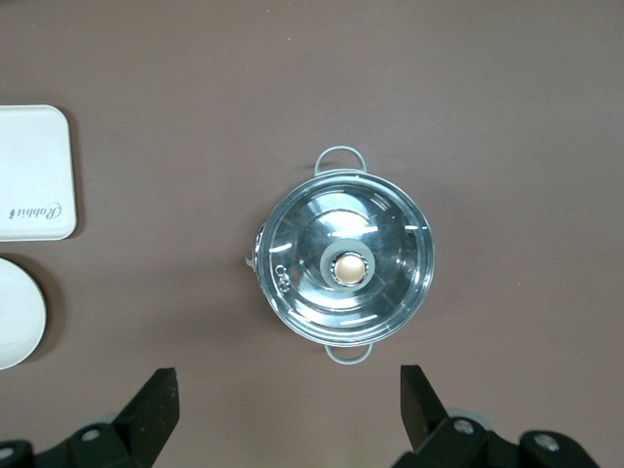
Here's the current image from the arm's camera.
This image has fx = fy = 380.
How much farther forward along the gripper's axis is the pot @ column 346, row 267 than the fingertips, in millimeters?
301
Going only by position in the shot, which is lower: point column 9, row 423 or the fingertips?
point column 9, row 423
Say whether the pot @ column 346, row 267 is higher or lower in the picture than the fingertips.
higher
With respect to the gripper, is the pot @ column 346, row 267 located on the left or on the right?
right
